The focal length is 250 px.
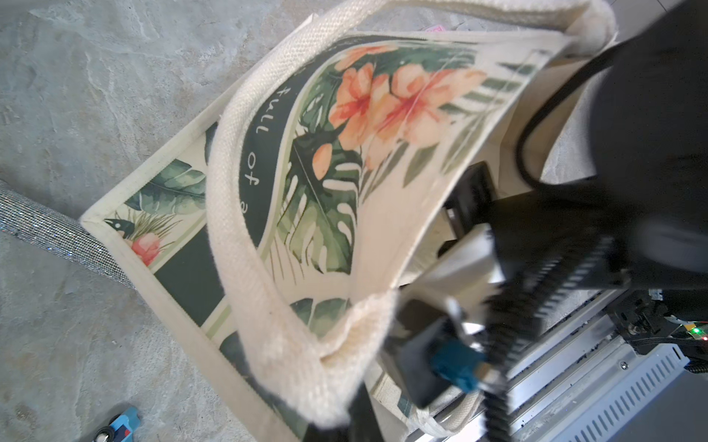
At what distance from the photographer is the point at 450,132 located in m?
0.078

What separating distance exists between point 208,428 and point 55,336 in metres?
0.187

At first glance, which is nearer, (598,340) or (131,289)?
(131,289)

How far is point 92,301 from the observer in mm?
273

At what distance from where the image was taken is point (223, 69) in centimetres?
35.6

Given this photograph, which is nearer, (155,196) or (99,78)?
(155,196)

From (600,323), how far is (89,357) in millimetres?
650

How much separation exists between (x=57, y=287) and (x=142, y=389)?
0.142 meters

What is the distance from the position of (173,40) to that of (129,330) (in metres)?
0.368

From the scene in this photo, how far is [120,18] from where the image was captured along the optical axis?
1.152 feet

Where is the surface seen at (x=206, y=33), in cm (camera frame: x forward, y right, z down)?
(36.5, -20.4, -27.3)

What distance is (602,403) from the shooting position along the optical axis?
1.084 ft

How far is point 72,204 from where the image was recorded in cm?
29.1

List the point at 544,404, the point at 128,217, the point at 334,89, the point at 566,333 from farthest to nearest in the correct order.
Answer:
the point at 566,333 → the point at 544,404 → the point at 128,217 → the point at 334,89

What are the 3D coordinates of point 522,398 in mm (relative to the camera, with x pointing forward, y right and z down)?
(319, 231, 203)

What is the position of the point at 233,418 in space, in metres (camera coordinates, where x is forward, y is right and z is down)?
(0.267, -0.121, 0.190)

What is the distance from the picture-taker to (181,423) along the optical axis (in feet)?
0.853

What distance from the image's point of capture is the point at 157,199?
8.46 inches

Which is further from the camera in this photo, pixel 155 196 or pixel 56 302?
pixel 56 302

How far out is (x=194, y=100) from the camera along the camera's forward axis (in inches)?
13.40

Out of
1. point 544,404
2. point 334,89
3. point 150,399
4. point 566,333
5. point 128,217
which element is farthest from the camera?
point 566,333

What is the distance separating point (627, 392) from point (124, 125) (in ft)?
2.471

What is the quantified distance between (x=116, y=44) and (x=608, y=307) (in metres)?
0.783
